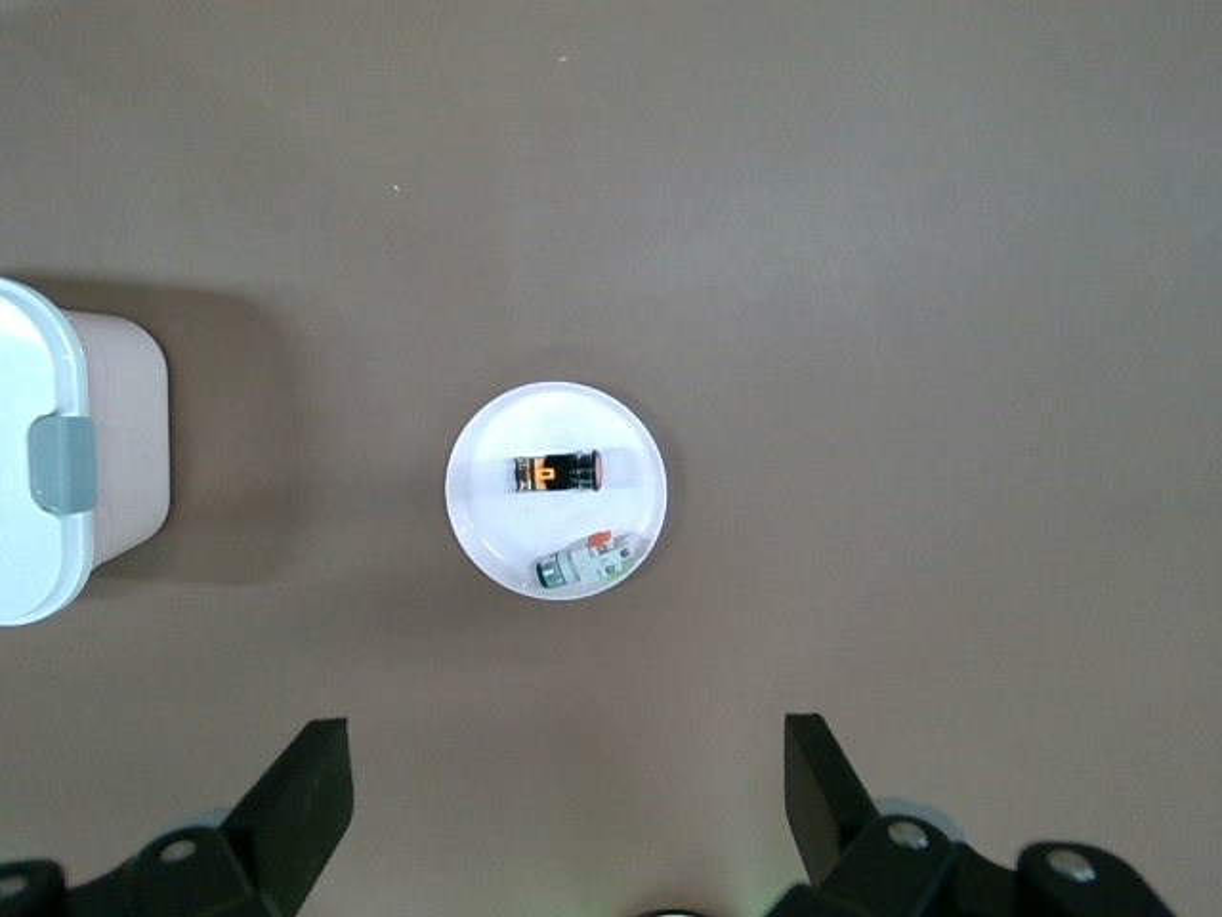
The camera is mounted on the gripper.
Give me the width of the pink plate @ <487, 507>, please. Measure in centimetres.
About 19 cm.
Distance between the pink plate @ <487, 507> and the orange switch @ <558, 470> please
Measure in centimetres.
About 8 cm.
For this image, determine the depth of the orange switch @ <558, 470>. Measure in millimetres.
About 599 mm.
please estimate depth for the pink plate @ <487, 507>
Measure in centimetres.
About 63 cm.
